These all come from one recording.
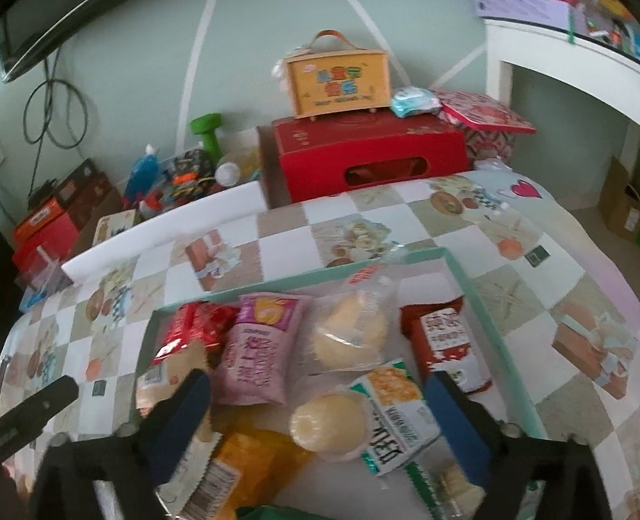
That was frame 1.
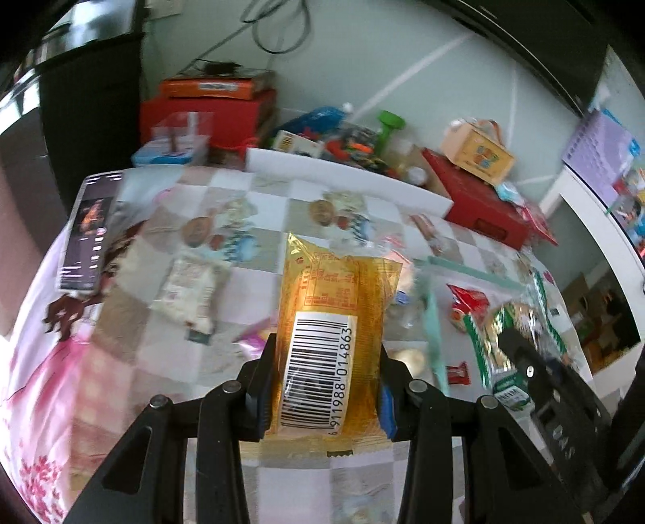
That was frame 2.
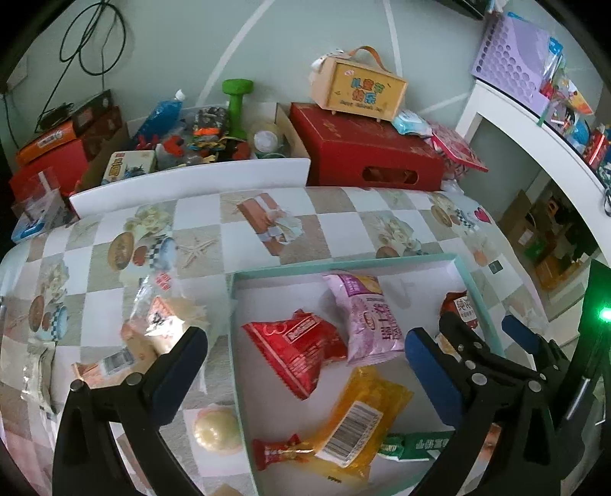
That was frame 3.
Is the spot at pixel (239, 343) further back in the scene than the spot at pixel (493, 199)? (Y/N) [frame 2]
N.
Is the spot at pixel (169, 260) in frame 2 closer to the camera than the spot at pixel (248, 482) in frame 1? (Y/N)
N.
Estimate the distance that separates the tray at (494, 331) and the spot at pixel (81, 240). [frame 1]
26.4 inches.
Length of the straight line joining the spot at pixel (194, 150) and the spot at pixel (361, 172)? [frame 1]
15.0 inches.
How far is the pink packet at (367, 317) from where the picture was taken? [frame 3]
7.3 inches.
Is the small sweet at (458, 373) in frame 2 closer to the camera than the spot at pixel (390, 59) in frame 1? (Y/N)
Y.
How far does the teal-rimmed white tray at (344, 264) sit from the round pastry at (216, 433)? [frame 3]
7.6 inches.
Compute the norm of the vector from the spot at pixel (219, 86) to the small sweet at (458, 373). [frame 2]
24.9 inches.
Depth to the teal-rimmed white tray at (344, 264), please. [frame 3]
9.3 inches.
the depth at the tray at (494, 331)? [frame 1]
6.8 inches.
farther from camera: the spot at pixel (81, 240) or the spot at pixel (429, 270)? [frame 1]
The spot at pixel (81, 240).
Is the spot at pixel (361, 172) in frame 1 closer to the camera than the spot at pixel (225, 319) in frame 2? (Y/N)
N.
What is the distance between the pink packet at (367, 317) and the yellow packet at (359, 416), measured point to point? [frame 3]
3.2 inches.
